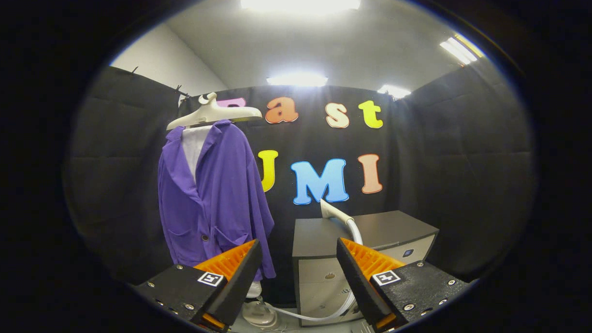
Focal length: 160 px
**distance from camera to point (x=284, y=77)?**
Around 104.4 inches.

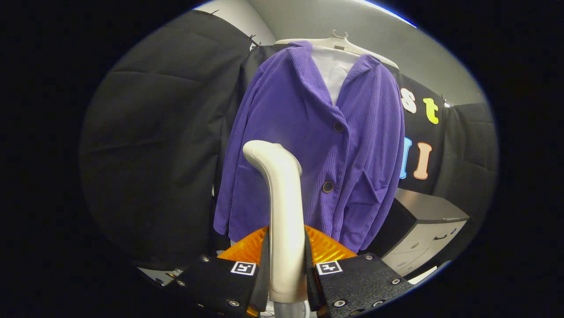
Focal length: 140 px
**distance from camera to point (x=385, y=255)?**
Around 10.2 inches.

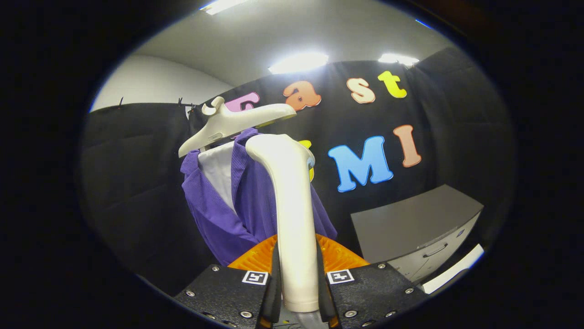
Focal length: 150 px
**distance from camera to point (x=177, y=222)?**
Around 24.8 inches.

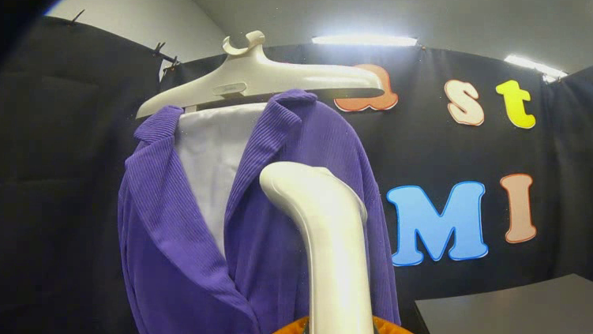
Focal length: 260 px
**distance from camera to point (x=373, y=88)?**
Around 12.7 inches.

